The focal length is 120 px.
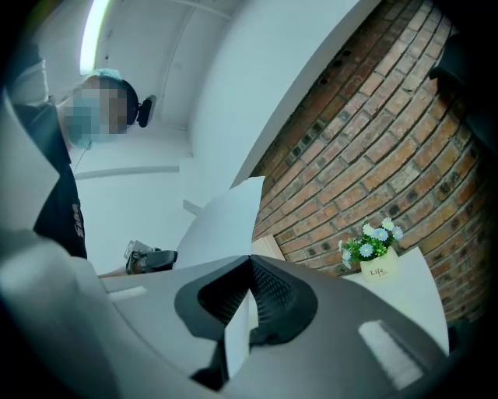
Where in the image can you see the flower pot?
(378, 262)

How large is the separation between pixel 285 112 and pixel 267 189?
0.40 meters

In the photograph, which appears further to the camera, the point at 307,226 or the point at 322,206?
the point at 307,226

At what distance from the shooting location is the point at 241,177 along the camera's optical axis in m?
0.68

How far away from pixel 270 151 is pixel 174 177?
1054 millimetres

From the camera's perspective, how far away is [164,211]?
2.932 feet

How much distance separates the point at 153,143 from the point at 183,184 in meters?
0.82

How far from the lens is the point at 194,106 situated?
1261mm

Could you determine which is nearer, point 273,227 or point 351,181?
point 351,181

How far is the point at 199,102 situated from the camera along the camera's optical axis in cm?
109.6

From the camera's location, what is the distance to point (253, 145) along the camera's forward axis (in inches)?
19.65

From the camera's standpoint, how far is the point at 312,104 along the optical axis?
0.39 meters

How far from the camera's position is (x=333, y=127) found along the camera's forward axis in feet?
1.15

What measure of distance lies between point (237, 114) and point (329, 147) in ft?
1.60

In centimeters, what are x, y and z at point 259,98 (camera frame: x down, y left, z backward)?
(-43.8, -3.7, -42.8)

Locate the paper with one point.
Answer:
(227, 221)

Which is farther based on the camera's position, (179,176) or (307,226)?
(179,176)

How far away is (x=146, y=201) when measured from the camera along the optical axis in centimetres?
85.1

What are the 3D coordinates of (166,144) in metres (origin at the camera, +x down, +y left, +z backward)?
(-0.684, 1.084, -1.241)
